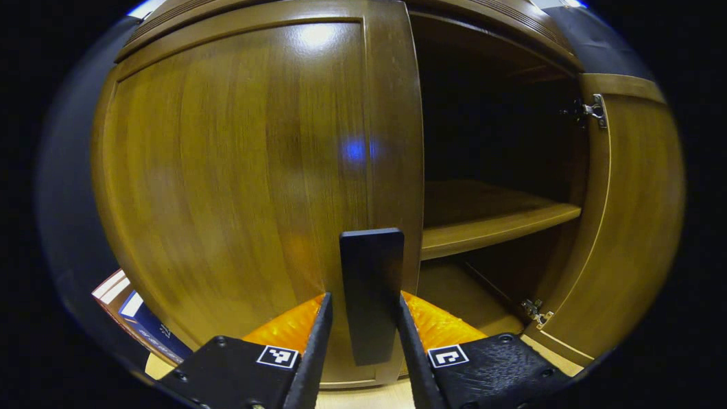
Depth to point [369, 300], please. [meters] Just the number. 0.122
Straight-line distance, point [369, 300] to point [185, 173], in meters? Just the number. 0.152
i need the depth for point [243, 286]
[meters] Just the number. 0.139
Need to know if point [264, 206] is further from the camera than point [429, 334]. yes
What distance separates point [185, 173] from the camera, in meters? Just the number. 0.110
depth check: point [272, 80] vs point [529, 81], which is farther point [529, 81]
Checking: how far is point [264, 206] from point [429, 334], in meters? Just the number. 0.121
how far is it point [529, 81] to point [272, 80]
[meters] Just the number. 0.336
